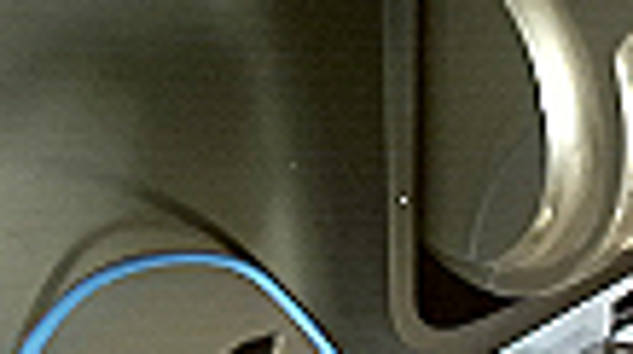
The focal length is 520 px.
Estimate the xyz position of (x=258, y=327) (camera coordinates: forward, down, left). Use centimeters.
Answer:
(19.7, 5.6, 2.1)

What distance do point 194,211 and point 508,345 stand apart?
0.608ft

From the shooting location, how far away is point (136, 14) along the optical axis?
15.0 cm

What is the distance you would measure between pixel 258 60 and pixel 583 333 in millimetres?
251

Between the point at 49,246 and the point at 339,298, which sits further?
the point at 339,298

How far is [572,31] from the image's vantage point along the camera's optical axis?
11.0 centimetres

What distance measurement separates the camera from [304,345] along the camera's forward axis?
0.687 ft

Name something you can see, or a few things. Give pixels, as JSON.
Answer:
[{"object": "blue cable", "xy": [165, 264]}]

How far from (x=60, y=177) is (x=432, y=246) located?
116 millimetres

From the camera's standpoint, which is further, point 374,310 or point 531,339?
point 531,339

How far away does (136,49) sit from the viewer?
0.152 metres

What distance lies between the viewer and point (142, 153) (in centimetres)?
16.1

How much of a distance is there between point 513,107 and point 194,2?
0.314 feet

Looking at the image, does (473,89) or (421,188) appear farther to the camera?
(421,188)

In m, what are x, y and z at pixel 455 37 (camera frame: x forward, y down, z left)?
(0.133, -0.036, -0.036)

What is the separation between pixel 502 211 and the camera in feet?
0.454

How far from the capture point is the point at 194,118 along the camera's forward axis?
165 mm

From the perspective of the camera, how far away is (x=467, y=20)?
0.128 meters
